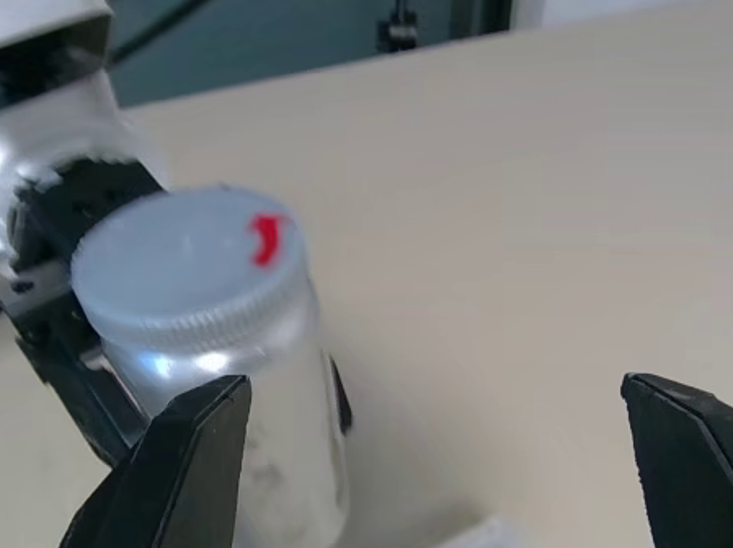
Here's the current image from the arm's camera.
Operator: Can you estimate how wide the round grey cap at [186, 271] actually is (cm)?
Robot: 5.0 cm.
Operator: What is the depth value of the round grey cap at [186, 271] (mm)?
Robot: 137 mm.
